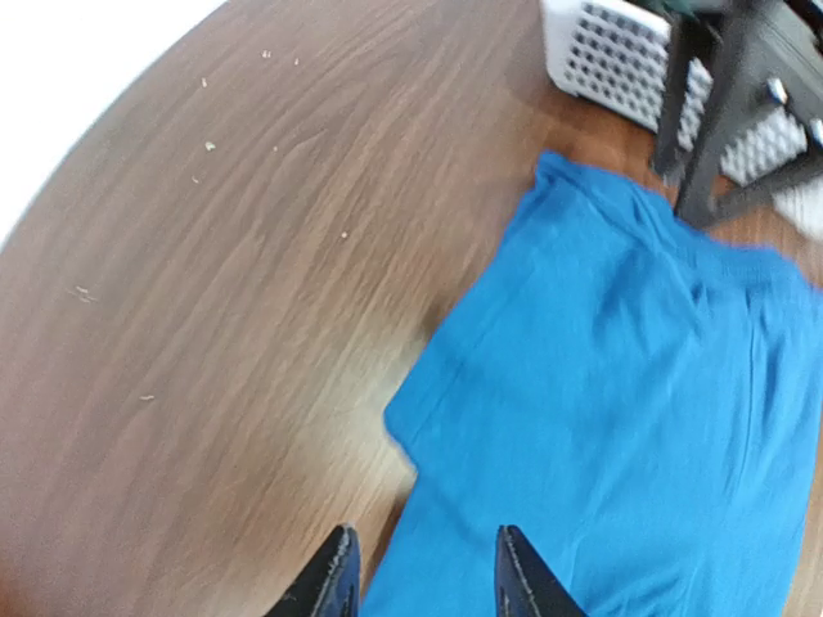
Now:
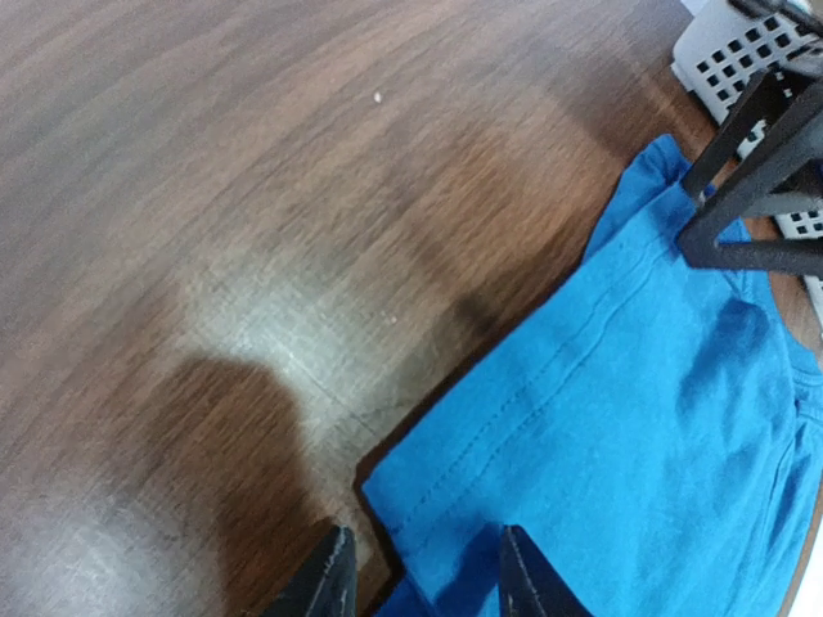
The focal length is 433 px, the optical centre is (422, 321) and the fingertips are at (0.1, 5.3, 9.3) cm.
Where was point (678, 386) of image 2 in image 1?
[591, 325]
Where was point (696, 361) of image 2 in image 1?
[603, 303]
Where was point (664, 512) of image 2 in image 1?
[591, 412]
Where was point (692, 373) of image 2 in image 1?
[601, 312]
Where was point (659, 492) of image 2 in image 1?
[584, 400]
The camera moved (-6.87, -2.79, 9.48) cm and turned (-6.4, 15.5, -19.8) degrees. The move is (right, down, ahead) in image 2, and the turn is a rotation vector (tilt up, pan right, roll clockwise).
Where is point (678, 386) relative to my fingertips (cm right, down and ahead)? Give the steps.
Same point in image 1: (591, 325)
Lens distortion: too large to triangulate
Depth by eye ≈ 13.5 cm
Right of the camera ≈ 9.1 cm
Down from the camera ≈ 2.3 cm
Offset = (right, down, depth) - fingertips = (9.1, 2.3, 13.5) - (0.1, 5.3, 9.3) = (9.0, -3.0, 4.2) cm
Between the fingers? no
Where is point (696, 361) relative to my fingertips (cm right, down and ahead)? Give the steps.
Same point in image 1: (603, 303)
Lens distortion: too large to triangulate
Depth by eye ≈ 14.1 cm
Right of the camera ≈ 10.4 cm
Down from the camera ≈ 1.5 cm
Offset = (right, down, depth) - fingertips = (10.4, 1.5, 14.1) - (0.1, 5.3, 9.3) = (10.3, -3.8, 4.8) cm
Between the fingers? no
